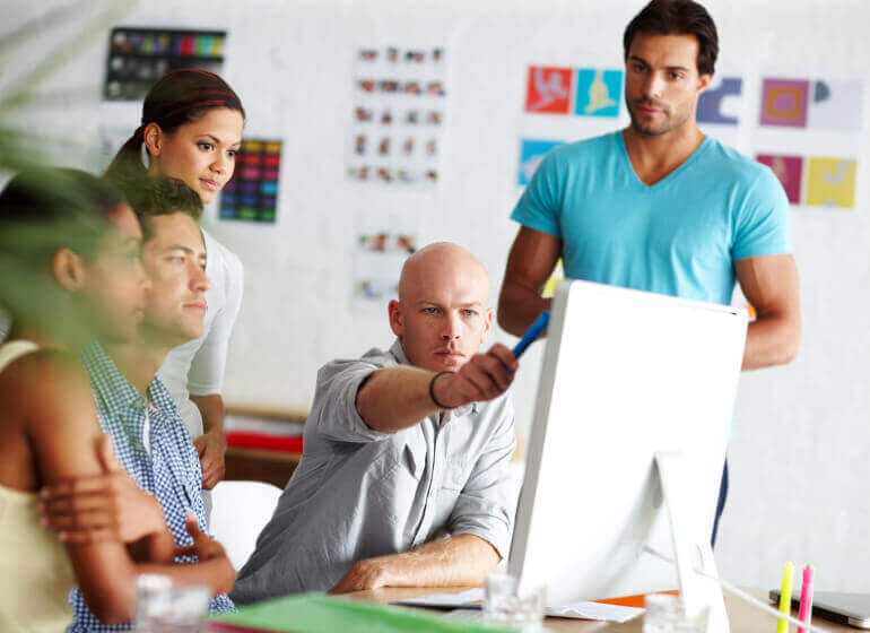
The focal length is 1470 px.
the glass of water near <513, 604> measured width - 6.4 centimeters
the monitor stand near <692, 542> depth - 218.8 centimeters
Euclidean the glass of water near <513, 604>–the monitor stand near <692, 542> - 36.8 centimeters
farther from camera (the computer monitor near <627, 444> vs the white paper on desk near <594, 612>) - the white paper on desk
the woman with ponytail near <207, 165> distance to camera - 332.8 centimeters
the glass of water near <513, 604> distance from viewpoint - 195.2 centimeters
